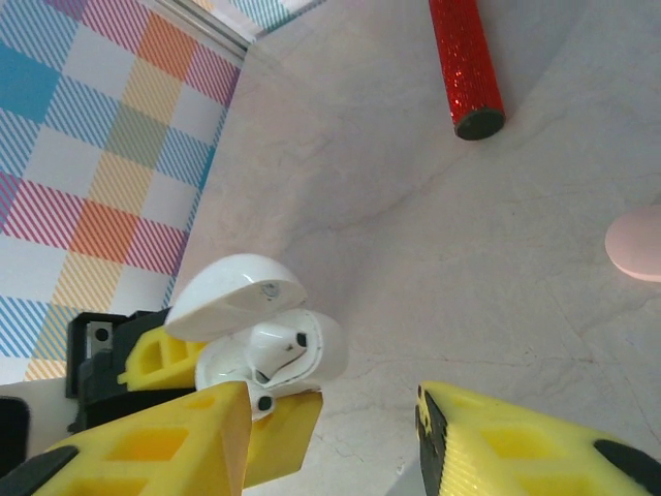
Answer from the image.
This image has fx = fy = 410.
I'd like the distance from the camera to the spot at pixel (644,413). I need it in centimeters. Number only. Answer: 21.9
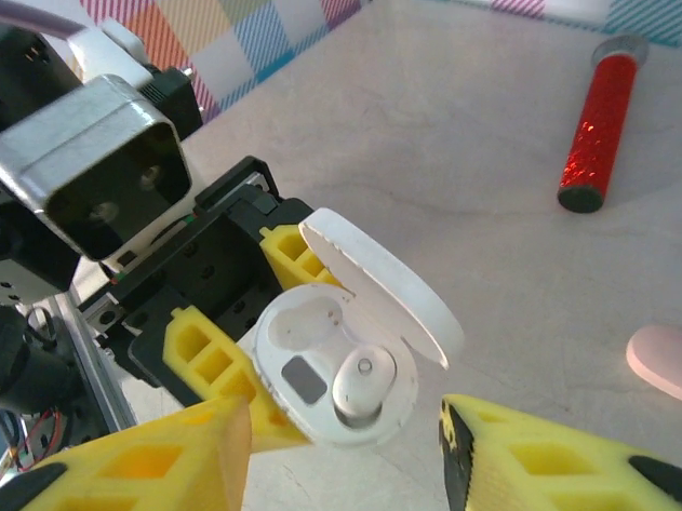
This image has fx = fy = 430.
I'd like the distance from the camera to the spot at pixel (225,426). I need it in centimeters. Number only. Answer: 7.5
